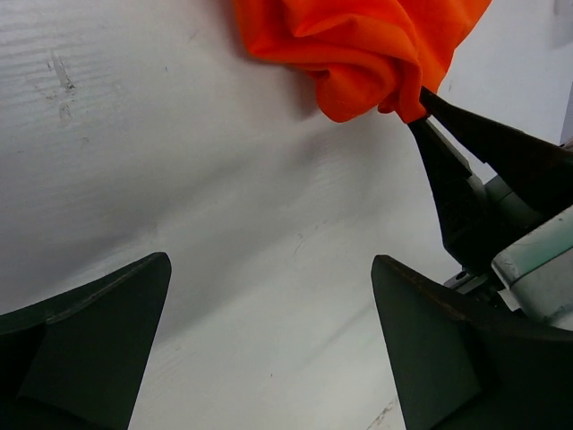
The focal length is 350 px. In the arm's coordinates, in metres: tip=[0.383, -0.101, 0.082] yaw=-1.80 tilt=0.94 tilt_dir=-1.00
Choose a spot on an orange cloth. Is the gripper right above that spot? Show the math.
Orange cloth: pixel (371, 53)
Where the gripper would land: (198, 231)
Error right in the picture: about 0.071 m
Error up in the picture: about 0.092 m
Picture right, in the arm's axes = (cos(yaw), sin(yaw)) = (cos(-1.80), sin(-1.80)) = (-0.227, -0.974)
Picture up, in the arm's axes = (-sin(yaw), cos(yaw)) = (0.974, -0.227)
Move = error right * picture right + error up * picture up = 0.071 * (-0.227, -0.974) + 0.092 * (0.974, -0.227) = (0.073, -0.090) m
Target = tip + move = (0.383, -0.101) + (0.073, -0.090) = (0.456, -0.191) m
Length of the move = sqrt(0.073^2 + (-0.090)^2) = 0.116 m
Lined up (within 0.02 m)? 0.116 >= 0.02, so no
